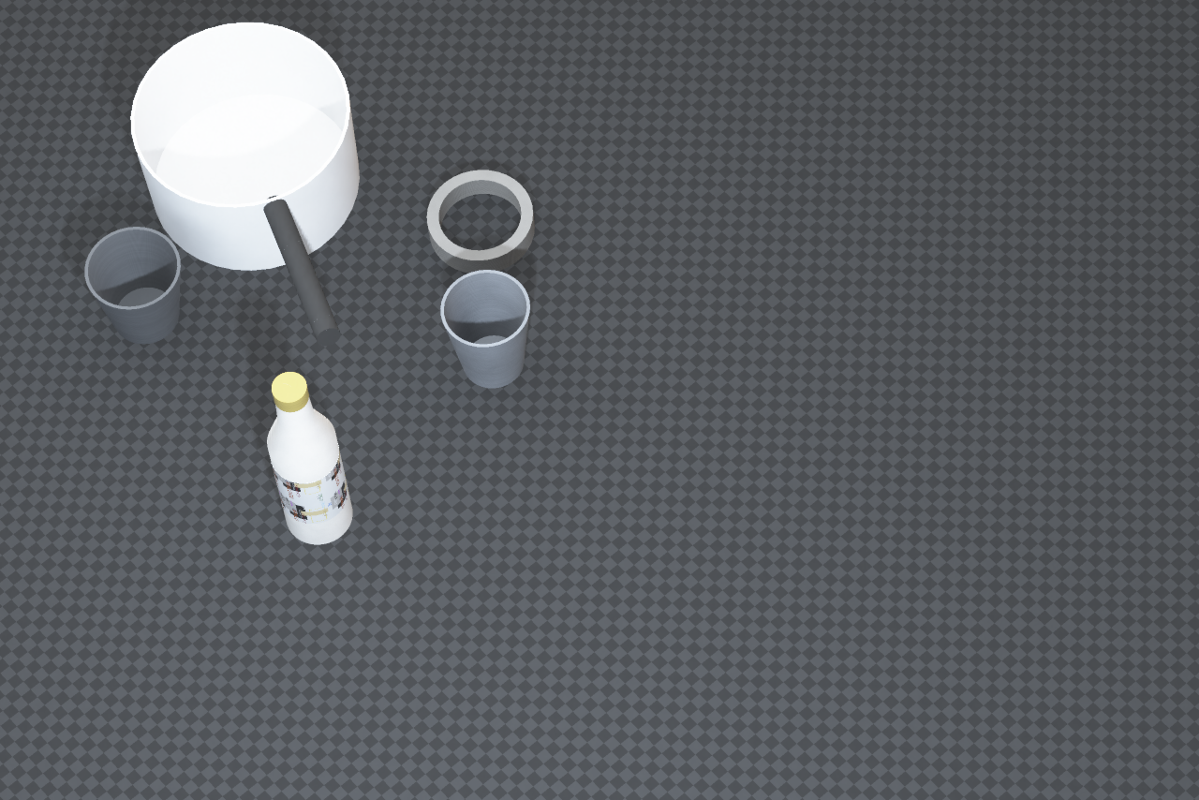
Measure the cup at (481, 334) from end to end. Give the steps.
True span: about 10.6 cm
Opposite edges: (476, 384), (489, 270)
Span in pixels = sqrt((489 - 476)^2 + (384 - 270)^2) = 115 px
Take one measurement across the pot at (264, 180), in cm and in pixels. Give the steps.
True span: about 20.3 cm
Opposite edges: (142, 165), (356, 192)
Span in pixels = sqrt((356 - 142)^2 + (192 - 165)^2) = 216 px
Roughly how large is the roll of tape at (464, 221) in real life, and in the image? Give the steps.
True span: about 9.7 cm
Opposite edges: (427, 225), (533, 216)
Span in pixels = sqrt((533 - 427)^2 + (225 - 216)^2) = 106 px
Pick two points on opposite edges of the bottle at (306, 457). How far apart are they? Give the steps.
True span: about 5.8 cm
Opposite edges: (273, 466), (338, 449)
Span in pixels = sqrt((338 - 273)^2 + (466 - 449)^2) = 67 px
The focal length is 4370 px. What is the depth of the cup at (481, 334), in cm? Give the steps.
Depth = focal length * true span / span in pixels = 4370 * 10.6 / 115 = 402.8 cm
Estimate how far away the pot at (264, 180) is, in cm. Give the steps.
Depth = focal length * true span / span in pixels = 4370 * 20.3 / 216 = 410.7 cm
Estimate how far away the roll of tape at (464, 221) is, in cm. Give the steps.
Depth = focal length * true span / span in pixels = 4370 * 9.7 / 106 = 399.9 cm
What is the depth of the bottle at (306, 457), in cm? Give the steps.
Depth = focal length * true span / span in pixels = 4370 * 5.8 / 67 = 378.3 cm
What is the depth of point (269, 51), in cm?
405.0
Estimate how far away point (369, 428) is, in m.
3.93
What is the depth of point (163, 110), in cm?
405.3
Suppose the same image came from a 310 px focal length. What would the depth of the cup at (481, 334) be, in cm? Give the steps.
Depth = focal length * true span / span in pixels = 310 * 10.6 / 115 = 28.6 cm
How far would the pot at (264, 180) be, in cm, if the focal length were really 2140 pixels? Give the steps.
Depth = focal length * true span / span in pixels = 2140 * 20.3 / 216 = 201.1 cm
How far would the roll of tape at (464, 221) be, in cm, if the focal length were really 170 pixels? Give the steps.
Depth = focal length * true span / span in pixels = 170 * 9.7 / 106 = 15.6 cm
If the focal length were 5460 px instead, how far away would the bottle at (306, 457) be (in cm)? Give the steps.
Depth = focal length * true span / span in pixels = 5460 * 5.8 / 67 = 472.7 cm
